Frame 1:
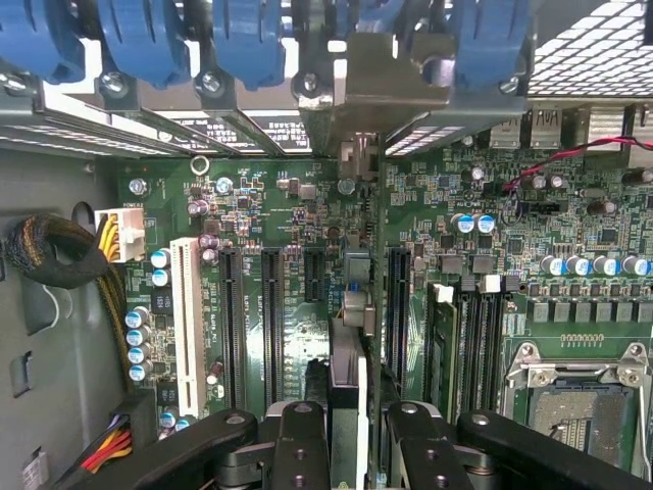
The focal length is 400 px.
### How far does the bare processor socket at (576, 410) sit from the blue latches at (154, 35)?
roughly 24 cm

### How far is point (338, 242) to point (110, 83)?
They're about 13 cm apart.

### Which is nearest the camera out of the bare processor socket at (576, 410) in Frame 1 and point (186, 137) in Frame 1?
Point (186, 137) in Frame 1, it seems.

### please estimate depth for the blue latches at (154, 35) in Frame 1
That's 7 cm.

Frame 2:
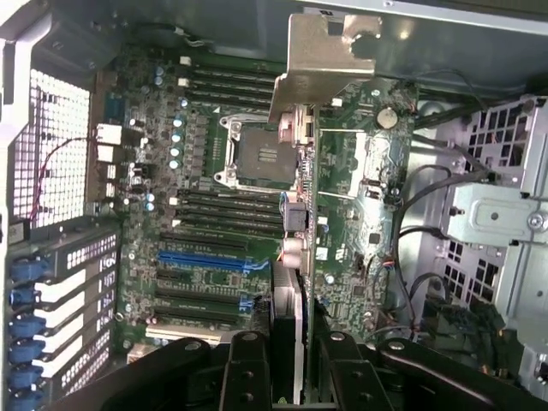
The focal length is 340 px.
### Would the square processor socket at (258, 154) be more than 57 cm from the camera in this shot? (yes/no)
no

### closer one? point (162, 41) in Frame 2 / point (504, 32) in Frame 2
Point (504, 32) in Frame 2, I think.

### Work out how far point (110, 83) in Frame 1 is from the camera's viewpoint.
That's 8 cm.

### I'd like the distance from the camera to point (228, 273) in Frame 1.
19 cm.

